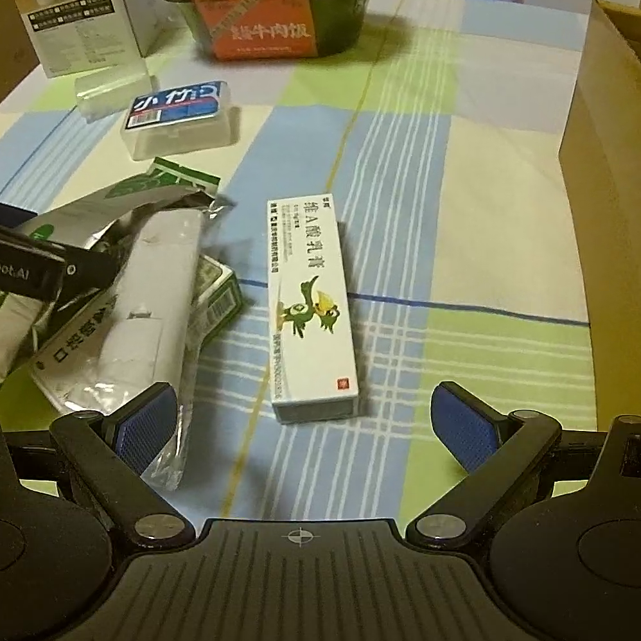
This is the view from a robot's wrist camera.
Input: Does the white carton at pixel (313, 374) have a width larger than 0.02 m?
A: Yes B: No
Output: A
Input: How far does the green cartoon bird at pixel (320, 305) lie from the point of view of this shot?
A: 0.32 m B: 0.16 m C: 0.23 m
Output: C
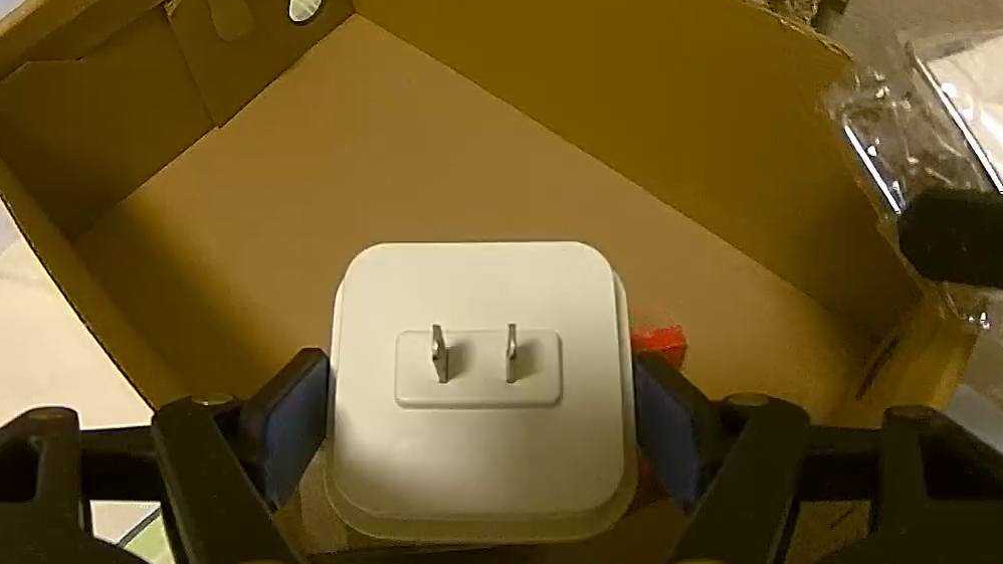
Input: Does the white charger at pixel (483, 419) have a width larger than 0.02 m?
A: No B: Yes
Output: B
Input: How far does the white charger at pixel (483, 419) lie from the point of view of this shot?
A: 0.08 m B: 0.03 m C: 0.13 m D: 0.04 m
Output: C
